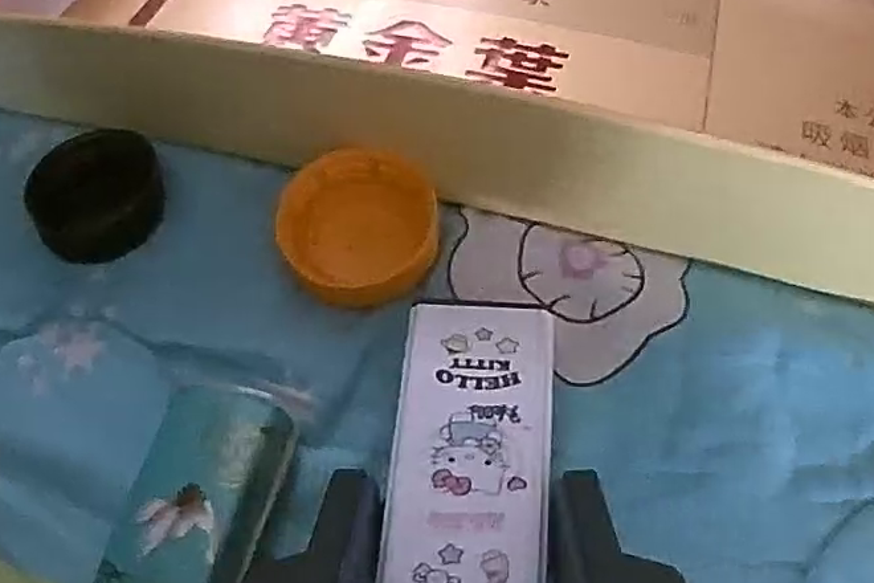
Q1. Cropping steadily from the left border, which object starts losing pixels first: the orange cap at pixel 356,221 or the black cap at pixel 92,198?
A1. the black cap

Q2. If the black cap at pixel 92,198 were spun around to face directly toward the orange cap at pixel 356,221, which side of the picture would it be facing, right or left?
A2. right

